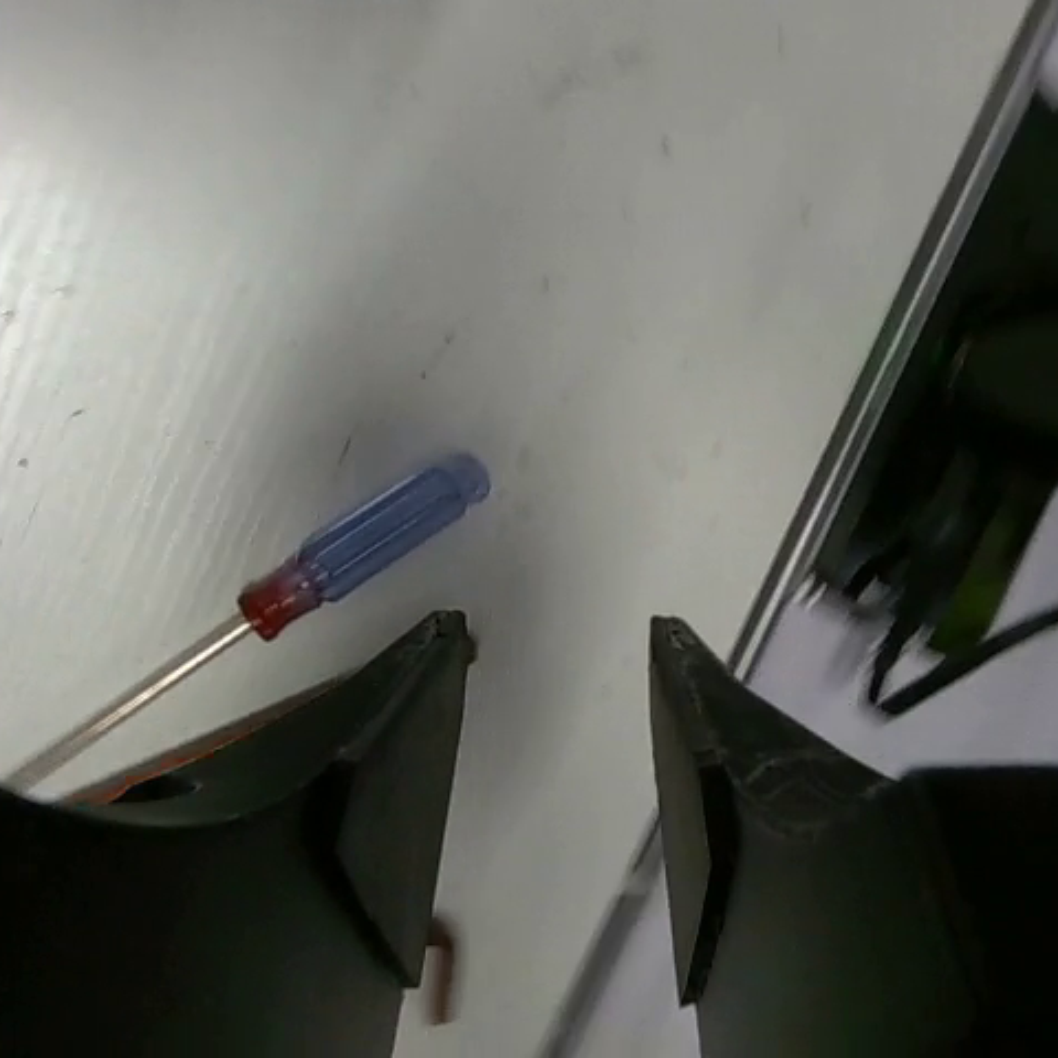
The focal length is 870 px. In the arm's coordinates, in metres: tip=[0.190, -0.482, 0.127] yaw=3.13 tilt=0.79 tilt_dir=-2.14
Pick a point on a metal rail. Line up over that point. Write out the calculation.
Metal rail: at (882, 364)
Spot straight below the gripper: (397, 524)
Gap right in the image: about 0.182 m
Gap up in the image: about 0.039 m
Image right, in the arm's axes = (cos(yaw), sin(yaw)) = (cos(3.13), sin(3.13)) = (-1.000, 0.012)
Image up, in the arm's axes = (-sin(yaw), cos(yaw)) = (-0.012, -1.000)
Move = gap right * image right + gap up * image up = 0.182 * (-1.000, 0.012) + 0.039 * (-0.012, -1.000) = (-0.182, -0.037) m
Target = tip + move = (0.190, -0.482) + (-0.182, -0.037) = (0.008, -0.519) m
Length of the move = sqrt((-0.182)^2 + (-0.037)^2) = 0.186 m
Lined up to begin with (within 0.02 m)? 0.186 >= 0.02, so no
